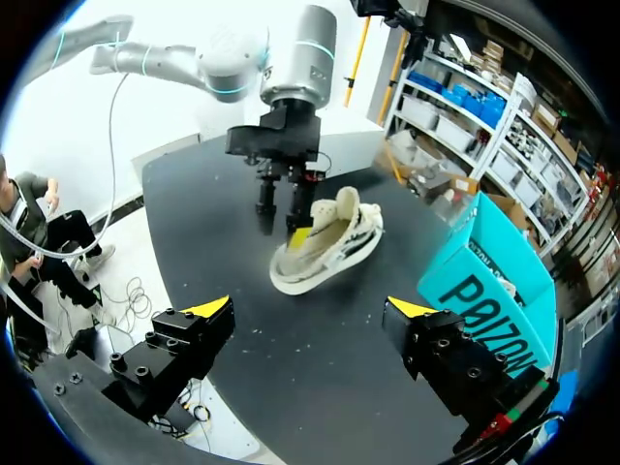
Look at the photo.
Would the surface at (172, 205) be farther from the viewpoint than the surface at (440, 134)? (yes/no)
Answer:
No
Would the surface at (466, 113) be farther from the viewpoint than the surface at (266, 304)? (yes/no)
Answer:
Yes
Would the surface at (356, 276) be farther from the viewpoint than the surface at (284, 380)? (yes/no)
Answer:
Yes
Please tell me the depth of the surface at (435, 331) as seen from the camera. Answer in m.
Answer:
0.065 m
